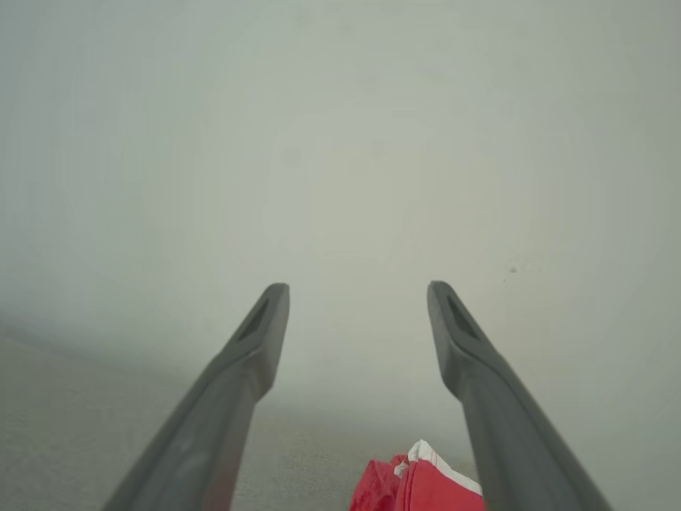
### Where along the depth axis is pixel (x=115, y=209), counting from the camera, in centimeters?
52 centimeters

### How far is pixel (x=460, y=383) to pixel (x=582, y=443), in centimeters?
61 centimeters

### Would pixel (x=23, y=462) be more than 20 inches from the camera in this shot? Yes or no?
No

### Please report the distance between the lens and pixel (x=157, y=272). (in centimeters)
53 centimeters

